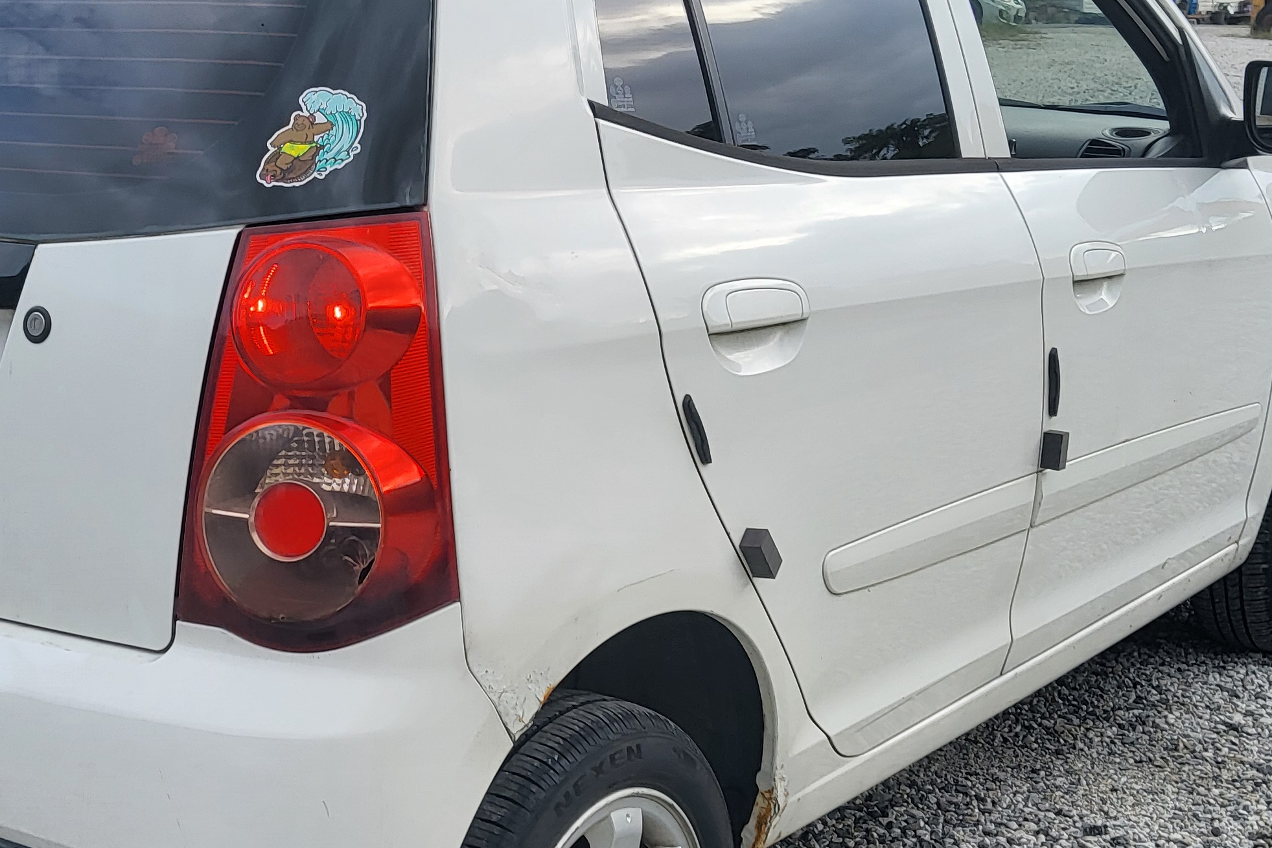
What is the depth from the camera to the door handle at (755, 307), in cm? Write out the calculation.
Edge pixels: (702, 311), (805, 297)
Physical size parallel to the image plane: about 10.5 cm
Size in pixels = sqrt((805 - 702)^2 + (311 - 297)^2) = 104 px
Focal length: about 1980 px
Depth = focal length * physical size / size in pixels = 1980 * 10.5 / 104 = 199.9 cm
